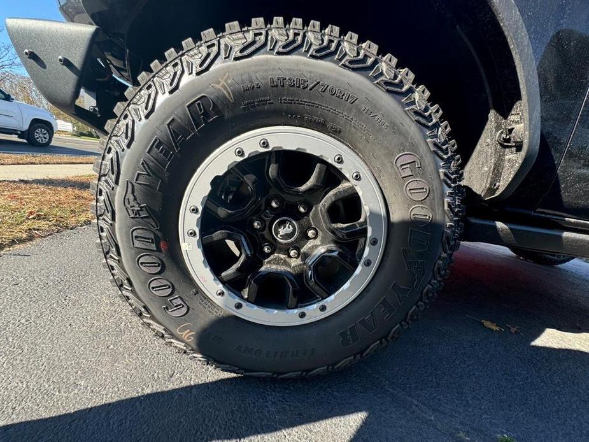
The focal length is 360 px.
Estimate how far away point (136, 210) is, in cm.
81.3
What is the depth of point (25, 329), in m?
0.976
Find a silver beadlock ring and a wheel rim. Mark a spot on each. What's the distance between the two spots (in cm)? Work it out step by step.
Silver beadlock ring: at (260, 147), depth: about 82.7 cm
Wheel rim: at (282, 226), depth: about 90.4 cm
Difference in the image plane: about 18.7 cm
Depth difference = 90.4 - 82.7 = 7.7 cm
Straight-line distance = sqrt(difference in the image plane^2 + depth difference^2) = sqrt(18.7^2 + 7.7^2) = 20.2 cm
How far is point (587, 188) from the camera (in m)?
1.008
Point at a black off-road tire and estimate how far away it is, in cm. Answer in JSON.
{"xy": [263, 99], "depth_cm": 81.9}
